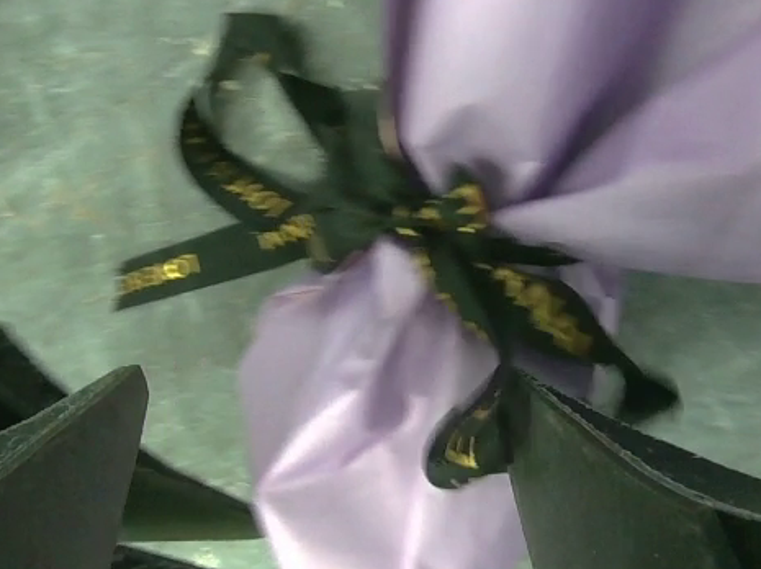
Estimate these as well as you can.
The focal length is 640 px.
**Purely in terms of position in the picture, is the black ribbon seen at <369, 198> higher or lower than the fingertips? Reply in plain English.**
In the picture, the black ribbon seen at <369, 198> appears higher than the fingertips.

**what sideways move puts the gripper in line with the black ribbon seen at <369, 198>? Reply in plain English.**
Taken left-right from the claw, the black ribbon seen at <369, 198> is located 1.3 cm right.

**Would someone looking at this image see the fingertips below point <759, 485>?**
No.

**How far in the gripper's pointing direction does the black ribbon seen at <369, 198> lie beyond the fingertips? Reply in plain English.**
Measured along the approach axis, the fingertips are short of the black ribbon seen at <369, 198> by 4.3 cm.

